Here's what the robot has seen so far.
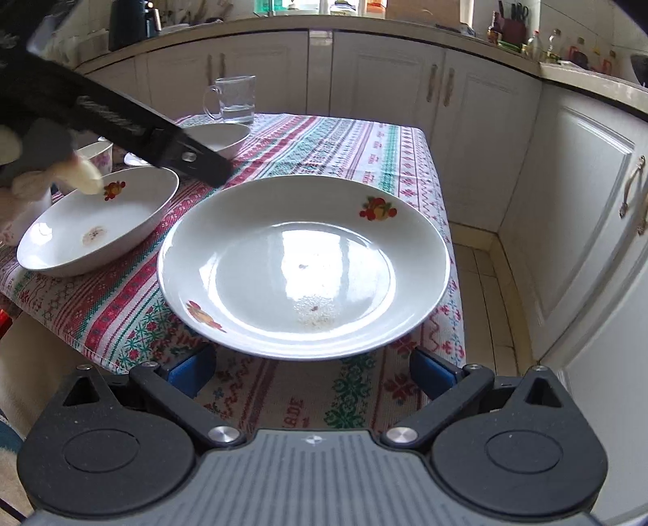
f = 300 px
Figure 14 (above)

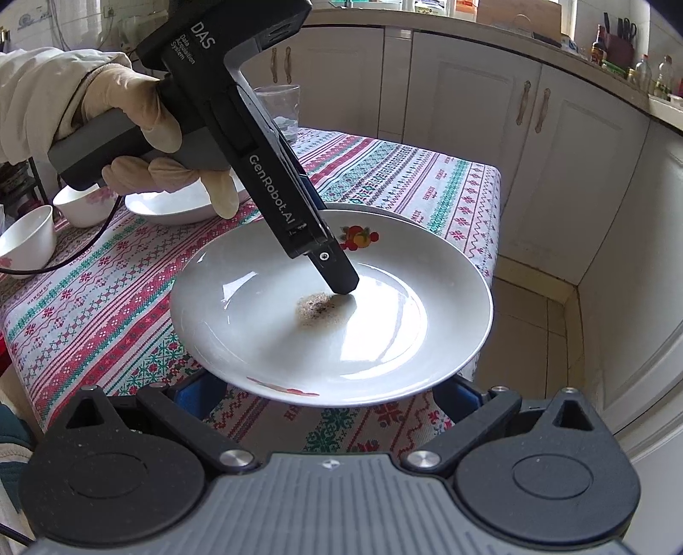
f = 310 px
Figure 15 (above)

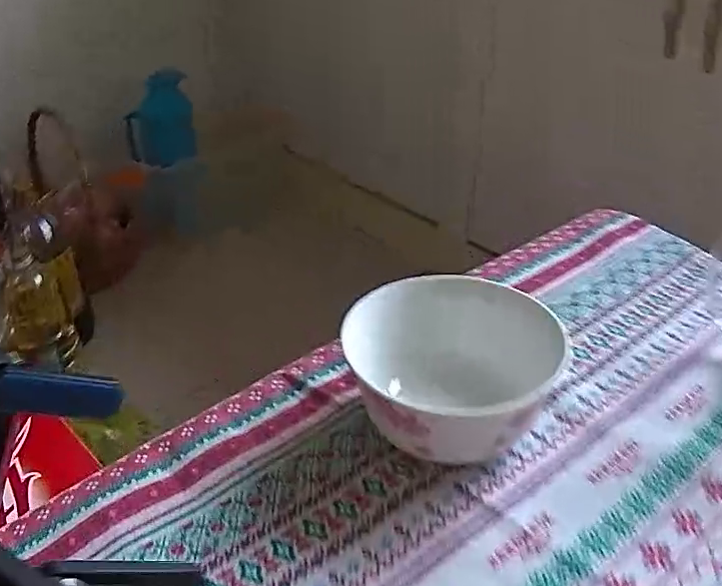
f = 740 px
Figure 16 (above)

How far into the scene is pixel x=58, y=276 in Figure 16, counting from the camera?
Roughly 122.1 cm from the viewpoint.
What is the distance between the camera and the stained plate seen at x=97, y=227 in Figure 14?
It's roughly 24.9 cm from the lens.
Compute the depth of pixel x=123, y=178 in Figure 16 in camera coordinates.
Pixel x=123, y=178 in Figure 16 sits about 158.5 cm away.
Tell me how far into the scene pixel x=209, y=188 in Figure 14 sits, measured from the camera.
Approximately 31.1 cm.
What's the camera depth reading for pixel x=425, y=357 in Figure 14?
The camera is 11.4 cm from pixel x=425, y=357 in Figure 14.
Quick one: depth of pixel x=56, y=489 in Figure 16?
The depth is 52.3 cm.
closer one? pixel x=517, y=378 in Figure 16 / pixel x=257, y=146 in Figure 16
Closer: pixel x=517, y=378 in Figure 16
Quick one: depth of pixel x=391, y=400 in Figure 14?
Roughly 13.8 cm.
